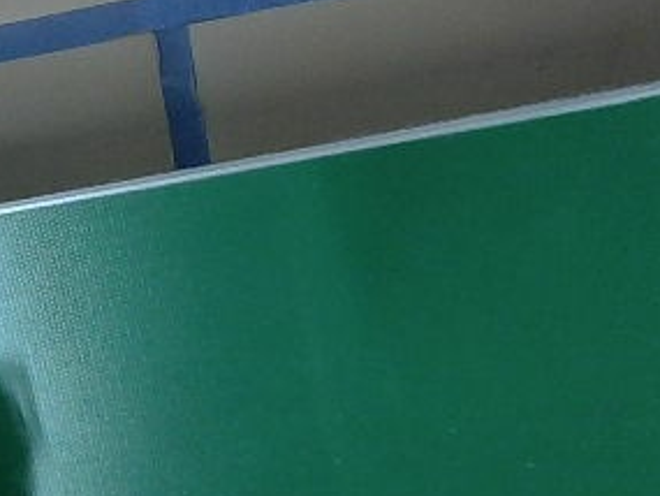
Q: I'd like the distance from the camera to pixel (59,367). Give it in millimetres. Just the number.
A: 231
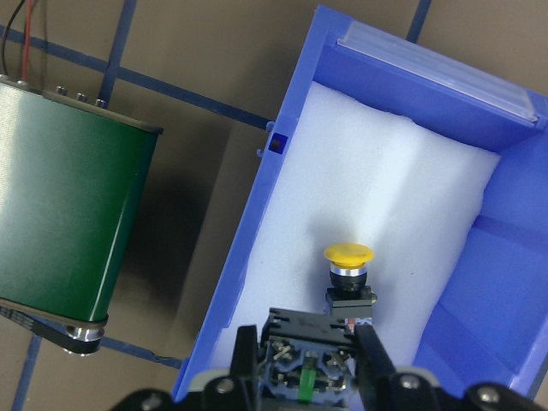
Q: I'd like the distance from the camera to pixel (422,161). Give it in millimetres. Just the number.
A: 331
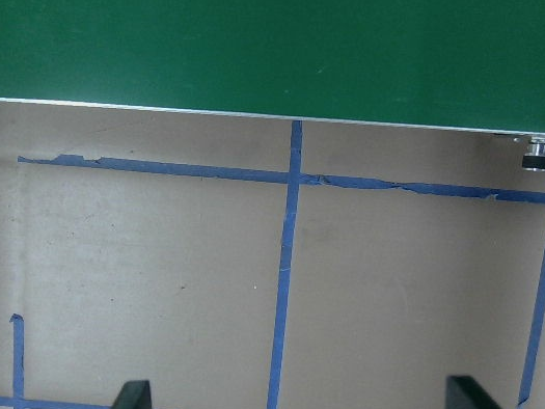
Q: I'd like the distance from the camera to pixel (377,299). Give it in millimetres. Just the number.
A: 458
